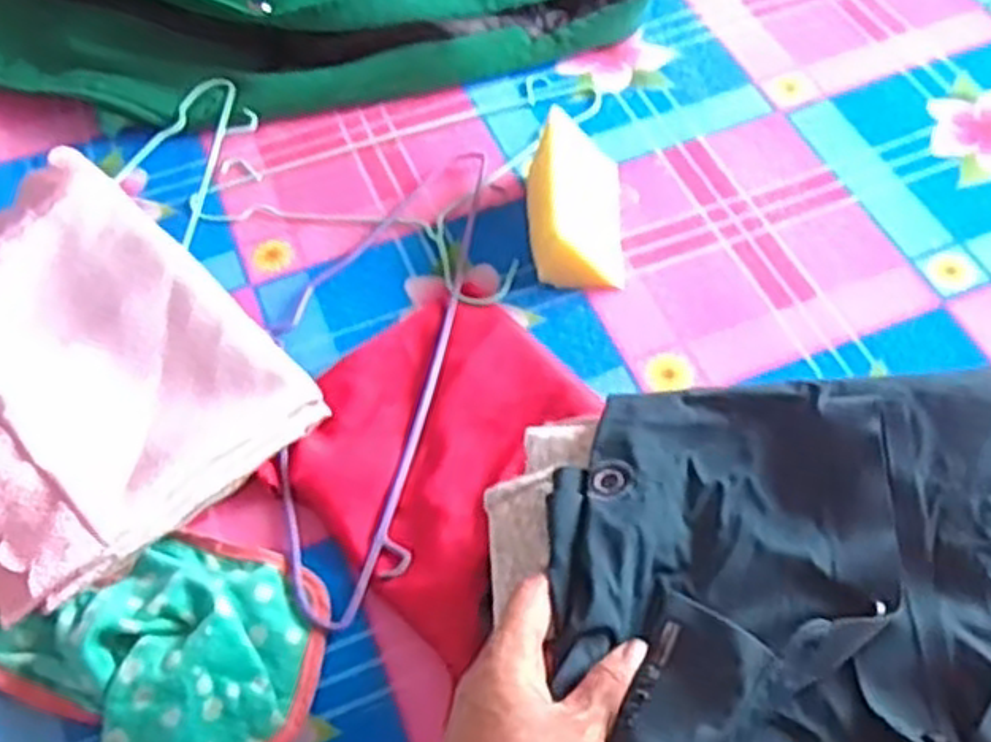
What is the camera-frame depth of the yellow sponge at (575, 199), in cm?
84.0
